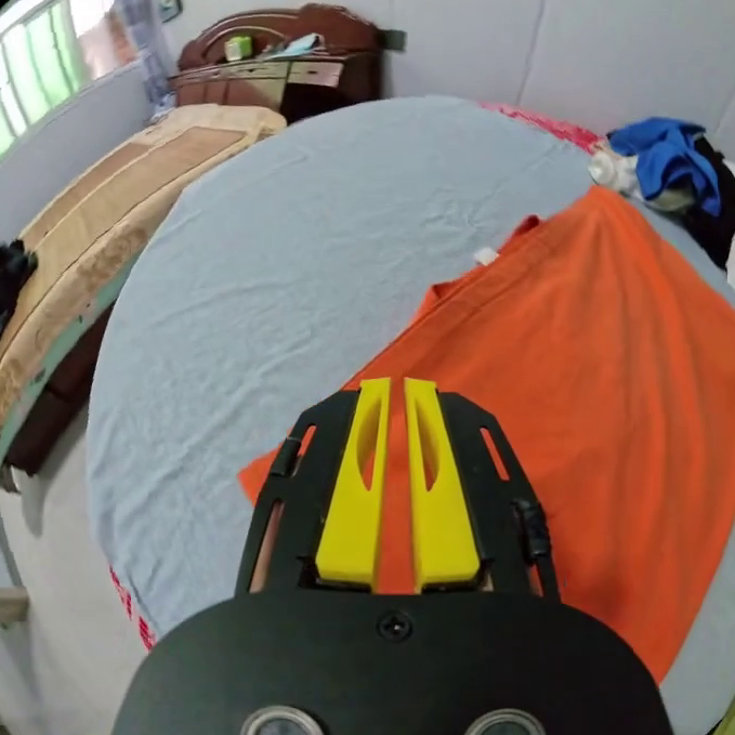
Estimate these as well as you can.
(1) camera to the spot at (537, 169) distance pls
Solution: 0.528 meters
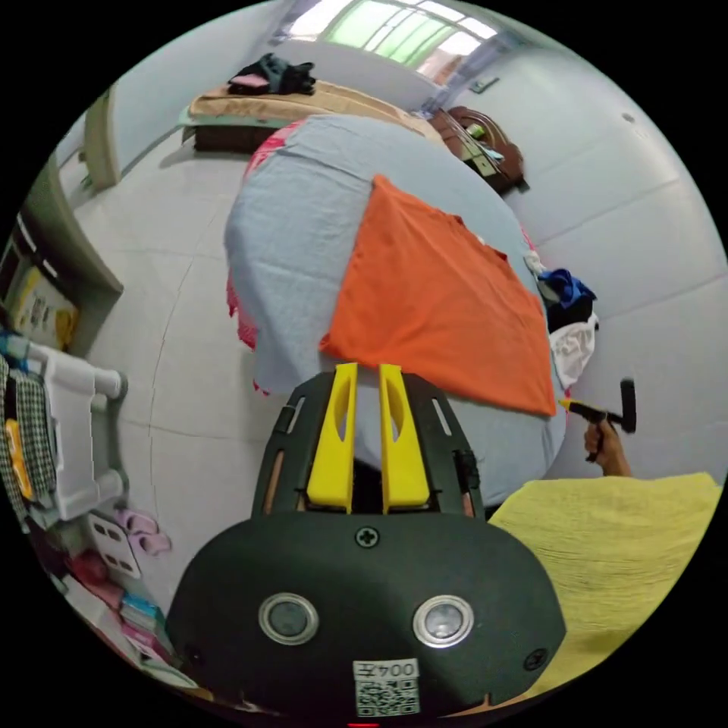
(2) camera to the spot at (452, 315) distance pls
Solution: 0.401 meters
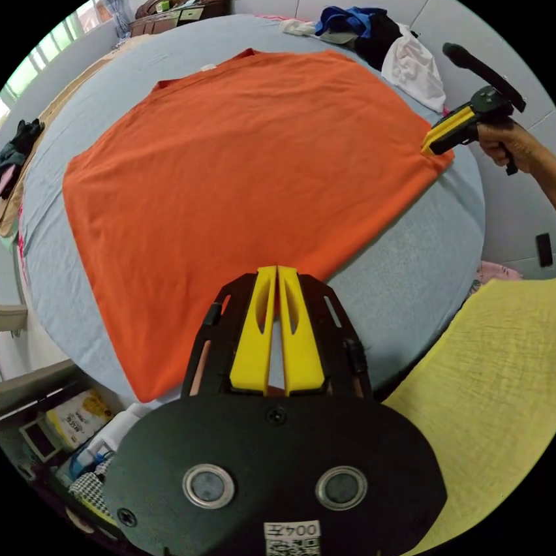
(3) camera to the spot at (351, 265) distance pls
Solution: 0.241 meters
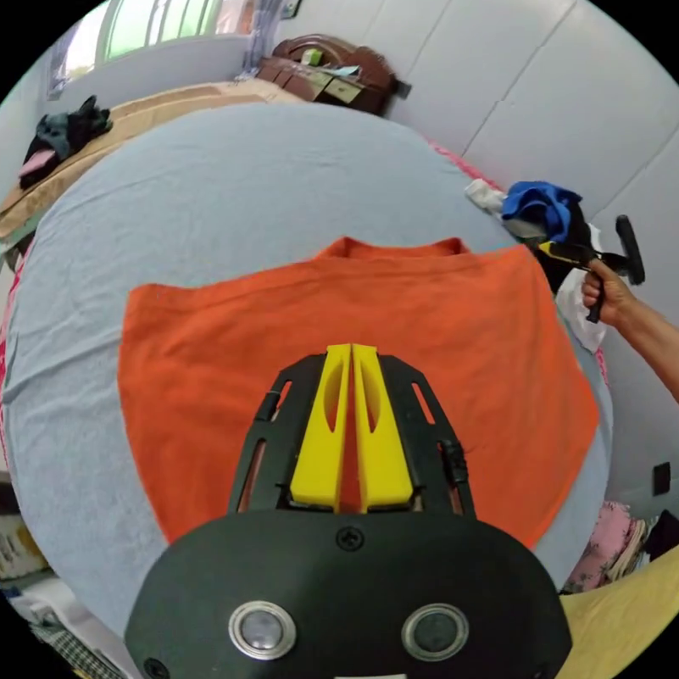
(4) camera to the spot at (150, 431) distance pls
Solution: 0.160 meters
